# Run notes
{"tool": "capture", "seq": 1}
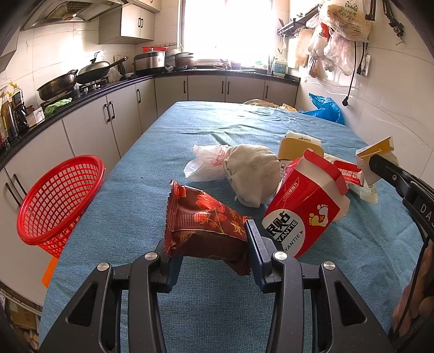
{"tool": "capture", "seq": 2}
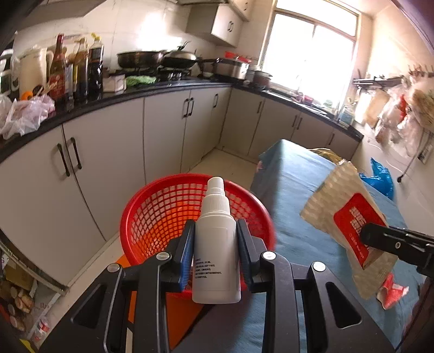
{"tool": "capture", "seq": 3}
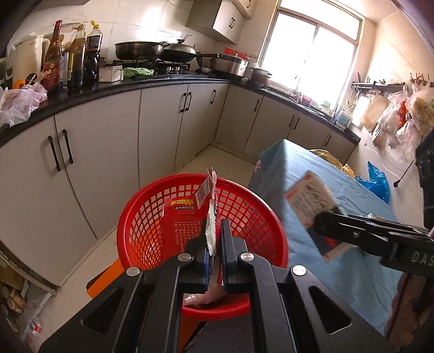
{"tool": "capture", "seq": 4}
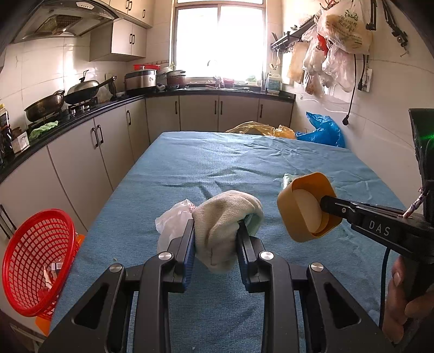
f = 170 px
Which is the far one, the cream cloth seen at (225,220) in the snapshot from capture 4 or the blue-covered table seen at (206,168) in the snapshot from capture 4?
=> the blue-covered table
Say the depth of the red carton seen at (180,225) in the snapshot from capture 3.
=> 4.8 inches
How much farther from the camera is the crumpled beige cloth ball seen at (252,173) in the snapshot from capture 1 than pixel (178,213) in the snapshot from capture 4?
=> 0.8 inches
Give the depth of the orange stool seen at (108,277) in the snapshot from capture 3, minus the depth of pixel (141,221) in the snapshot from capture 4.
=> 1.3 inches
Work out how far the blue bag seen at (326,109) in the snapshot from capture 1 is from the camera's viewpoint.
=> 29.4 inches
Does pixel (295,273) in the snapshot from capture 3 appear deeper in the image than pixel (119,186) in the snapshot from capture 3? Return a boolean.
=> false
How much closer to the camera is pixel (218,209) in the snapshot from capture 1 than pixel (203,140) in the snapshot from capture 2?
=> 54.1 inches
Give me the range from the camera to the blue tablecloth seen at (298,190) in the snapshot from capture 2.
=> 12.8 inches
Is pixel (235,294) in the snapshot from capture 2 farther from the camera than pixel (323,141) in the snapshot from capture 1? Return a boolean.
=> false
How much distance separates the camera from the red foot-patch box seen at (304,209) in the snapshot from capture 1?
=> 5.0 inches
